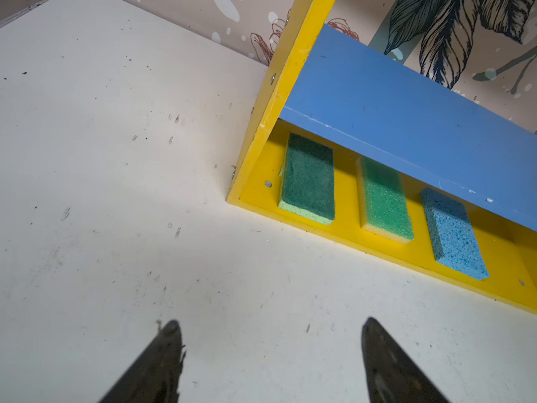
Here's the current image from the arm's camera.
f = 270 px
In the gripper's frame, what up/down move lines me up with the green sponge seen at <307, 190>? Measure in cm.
Down 7.2 centimeters

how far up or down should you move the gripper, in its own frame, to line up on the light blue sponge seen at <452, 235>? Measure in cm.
Down 15.6 centimeters

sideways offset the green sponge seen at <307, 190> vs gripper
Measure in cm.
Right 4.6 centimeters

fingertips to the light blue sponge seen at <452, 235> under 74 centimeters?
Yes

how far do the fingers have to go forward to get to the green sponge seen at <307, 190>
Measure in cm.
Approximately 22.2 centimeters

